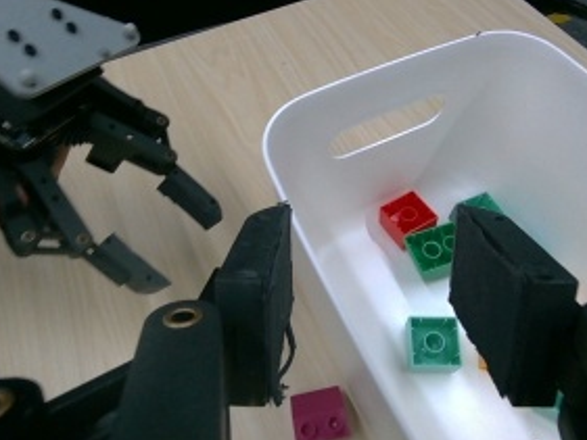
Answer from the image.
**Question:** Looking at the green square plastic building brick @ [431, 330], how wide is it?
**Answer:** Around 3.2 cm.

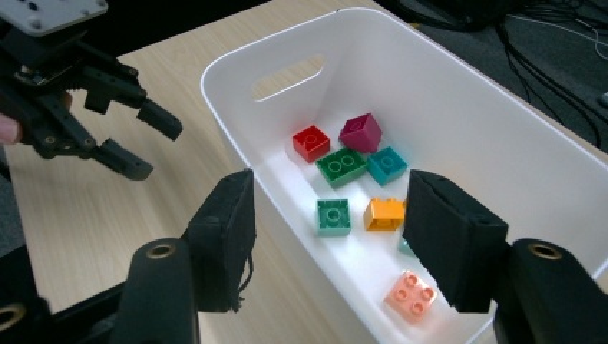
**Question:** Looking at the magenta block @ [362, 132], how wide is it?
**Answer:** Around 4.3 cm.

